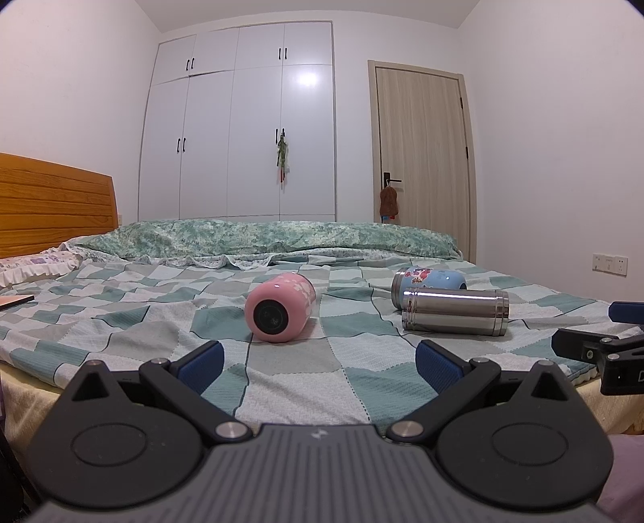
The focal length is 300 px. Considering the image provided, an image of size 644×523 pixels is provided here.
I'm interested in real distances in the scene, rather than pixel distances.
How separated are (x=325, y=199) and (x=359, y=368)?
213.4cm

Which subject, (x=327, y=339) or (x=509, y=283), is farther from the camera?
(x=509, y=283)

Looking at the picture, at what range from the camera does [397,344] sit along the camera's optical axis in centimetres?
35.6

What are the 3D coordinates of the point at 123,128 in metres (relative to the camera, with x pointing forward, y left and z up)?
(1.876, 1.615, 1.146)

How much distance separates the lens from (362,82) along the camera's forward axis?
220.1 centimetres

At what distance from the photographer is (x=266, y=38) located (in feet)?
6.925

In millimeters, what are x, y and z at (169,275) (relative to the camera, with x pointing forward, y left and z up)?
(880, 484, -22)

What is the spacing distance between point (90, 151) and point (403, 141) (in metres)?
2.419

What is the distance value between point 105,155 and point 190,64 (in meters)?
1.182

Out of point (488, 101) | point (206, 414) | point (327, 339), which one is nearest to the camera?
point (206, 414)

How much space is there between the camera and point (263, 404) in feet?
0.722

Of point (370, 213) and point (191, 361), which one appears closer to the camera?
point (191, 361)

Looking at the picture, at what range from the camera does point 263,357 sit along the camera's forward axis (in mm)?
326

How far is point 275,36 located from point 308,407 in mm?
2949

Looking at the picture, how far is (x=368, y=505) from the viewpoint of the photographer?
3.9 cm

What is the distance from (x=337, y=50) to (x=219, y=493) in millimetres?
2900

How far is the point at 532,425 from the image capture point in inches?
1.97

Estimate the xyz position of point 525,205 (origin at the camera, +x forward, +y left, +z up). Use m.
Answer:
(1.721, -1.439, 0.443)

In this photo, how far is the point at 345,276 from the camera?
0.881 m

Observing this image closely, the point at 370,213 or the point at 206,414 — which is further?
the point at 370,213

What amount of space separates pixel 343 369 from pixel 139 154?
2.757m

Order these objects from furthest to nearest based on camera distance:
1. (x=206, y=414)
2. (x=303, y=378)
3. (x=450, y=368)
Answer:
(x=303, y=378)
(x=450, y=368)
(x=206, y=414)

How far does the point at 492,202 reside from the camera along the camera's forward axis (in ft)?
7.064
